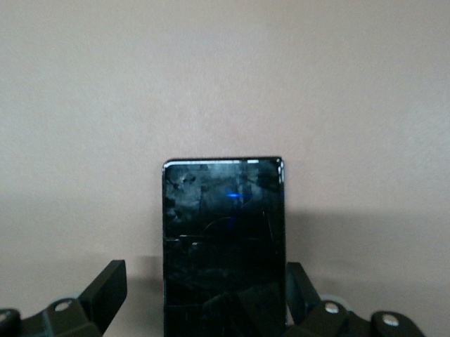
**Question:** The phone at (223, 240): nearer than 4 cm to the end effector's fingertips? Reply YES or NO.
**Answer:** YES

